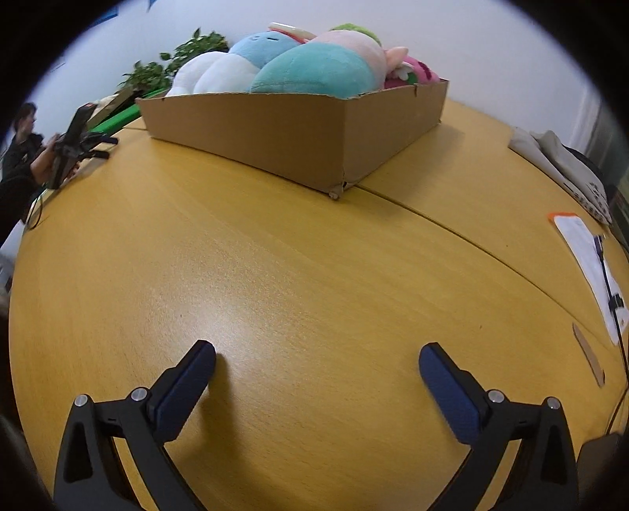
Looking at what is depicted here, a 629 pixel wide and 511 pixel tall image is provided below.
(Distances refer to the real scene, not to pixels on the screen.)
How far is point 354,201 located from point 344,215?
21 millimetres

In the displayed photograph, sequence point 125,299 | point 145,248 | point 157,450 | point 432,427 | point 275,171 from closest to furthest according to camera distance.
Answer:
point 157,450, point 432,427, point 125,299, point 145,248, point 275,171

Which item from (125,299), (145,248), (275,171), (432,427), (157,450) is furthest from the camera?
(275,171)

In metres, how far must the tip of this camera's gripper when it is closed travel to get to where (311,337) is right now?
0.007

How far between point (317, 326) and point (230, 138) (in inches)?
7.79

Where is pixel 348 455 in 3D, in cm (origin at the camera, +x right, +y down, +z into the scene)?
(1.5, 8.5, 8.7)

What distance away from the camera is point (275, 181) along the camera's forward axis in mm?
205

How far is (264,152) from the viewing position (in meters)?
0.19

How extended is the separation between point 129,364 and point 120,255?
0.10 metres

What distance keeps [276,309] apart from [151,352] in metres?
0.08

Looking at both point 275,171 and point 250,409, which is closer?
point 250,409

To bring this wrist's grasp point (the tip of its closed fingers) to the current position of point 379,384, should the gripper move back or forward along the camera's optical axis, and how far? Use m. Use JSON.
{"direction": "back", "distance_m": 0.021}

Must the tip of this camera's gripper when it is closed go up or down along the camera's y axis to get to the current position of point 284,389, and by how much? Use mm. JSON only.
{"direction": "down", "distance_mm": 21}

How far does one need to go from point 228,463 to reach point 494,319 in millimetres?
176

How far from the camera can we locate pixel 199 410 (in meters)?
0.10

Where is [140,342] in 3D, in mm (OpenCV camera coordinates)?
(-109, 44, 117)

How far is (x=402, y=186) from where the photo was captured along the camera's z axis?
0.20m

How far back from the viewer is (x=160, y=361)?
111mm

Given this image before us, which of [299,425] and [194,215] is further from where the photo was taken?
[194,215]

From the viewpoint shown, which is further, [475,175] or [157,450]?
[475,175]

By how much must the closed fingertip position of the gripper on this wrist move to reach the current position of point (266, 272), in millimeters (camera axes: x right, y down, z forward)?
(-32, -36, 18)

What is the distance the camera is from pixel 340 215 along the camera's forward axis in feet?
0.58

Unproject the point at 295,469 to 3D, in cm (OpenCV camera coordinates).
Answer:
(-1.0, 9.0, 8.3)

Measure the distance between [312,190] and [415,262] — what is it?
0.339 ft

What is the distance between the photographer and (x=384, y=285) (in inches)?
5.58

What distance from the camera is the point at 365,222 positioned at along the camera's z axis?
174mm

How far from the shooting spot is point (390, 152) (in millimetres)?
223
